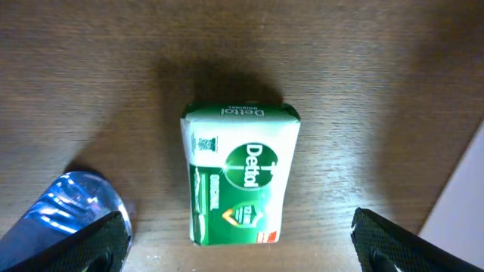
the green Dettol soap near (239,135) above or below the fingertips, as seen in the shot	above
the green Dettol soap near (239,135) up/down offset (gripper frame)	up by 22 millimetres
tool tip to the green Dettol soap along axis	33 millimetres
